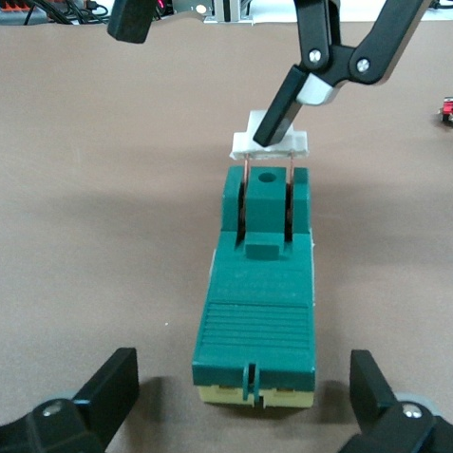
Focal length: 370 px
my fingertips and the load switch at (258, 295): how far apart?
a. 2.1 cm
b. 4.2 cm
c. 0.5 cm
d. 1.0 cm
b.

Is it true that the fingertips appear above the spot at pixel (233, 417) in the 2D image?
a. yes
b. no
a.

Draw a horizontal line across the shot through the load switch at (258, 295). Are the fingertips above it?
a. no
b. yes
a.

